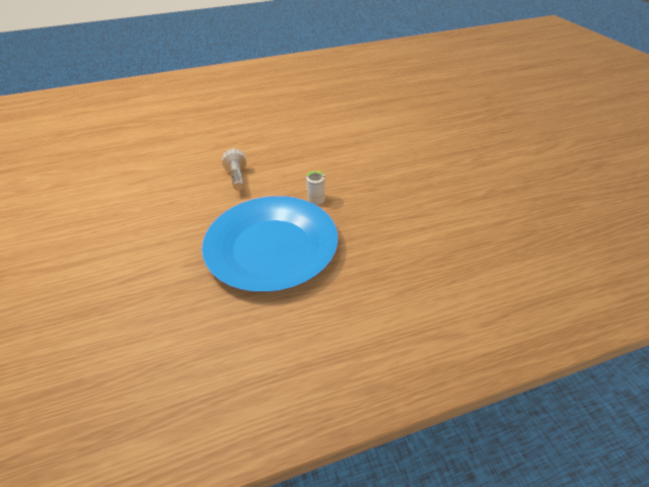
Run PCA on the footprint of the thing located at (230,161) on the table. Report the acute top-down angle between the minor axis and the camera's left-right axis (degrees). 12
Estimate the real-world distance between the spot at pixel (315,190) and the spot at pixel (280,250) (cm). 13.4
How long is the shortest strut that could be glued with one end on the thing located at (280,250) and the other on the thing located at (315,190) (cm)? 1.7
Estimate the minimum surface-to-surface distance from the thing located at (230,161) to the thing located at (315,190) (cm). 11.9
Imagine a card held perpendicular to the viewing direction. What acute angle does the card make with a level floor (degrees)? 45
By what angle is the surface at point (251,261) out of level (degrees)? 0
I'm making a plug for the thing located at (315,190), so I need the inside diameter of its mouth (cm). 2.6
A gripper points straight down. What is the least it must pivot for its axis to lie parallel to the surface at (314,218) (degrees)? 68
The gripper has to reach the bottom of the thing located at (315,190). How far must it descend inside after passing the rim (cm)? 4.5
